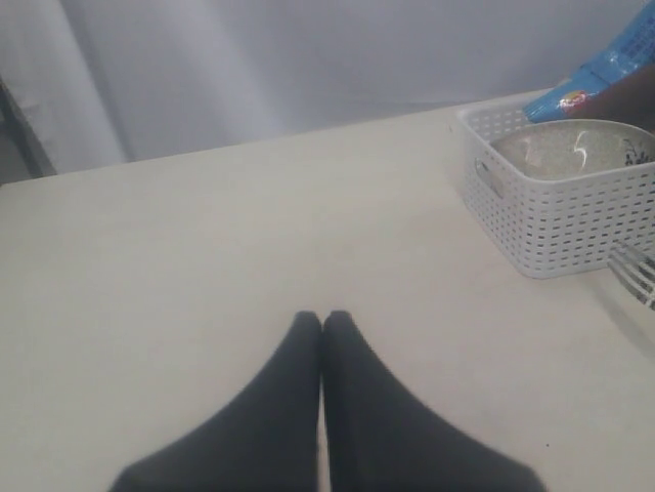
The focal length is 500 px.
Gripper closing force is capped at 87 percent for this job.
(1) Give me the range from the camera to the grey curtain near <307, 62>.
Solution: Roughly 75.3 centimetres.
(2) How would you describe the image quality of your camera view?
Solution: The view is slightly hazy and soft, with low contrast.
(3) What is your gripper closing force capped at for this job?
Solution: It is capped at 87 percent.
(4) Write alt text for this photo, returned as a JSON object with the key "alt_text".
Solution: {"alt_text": "A mostly bare pale tabletop with a white perforated basket of items at the right, seen past dark gripper fingers."}
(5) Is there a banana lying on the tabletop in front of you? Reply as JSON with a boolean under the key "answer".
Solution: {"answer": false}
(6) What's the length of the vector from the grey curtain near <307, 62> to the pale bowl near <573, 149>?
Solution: Roughly 43.4 centimetres.
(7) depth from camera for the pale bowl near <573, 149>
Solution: Roughly 43.9 centimetres.
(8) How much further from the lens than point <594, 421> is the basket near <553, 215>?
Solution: Roughly 6.6 centimetres.
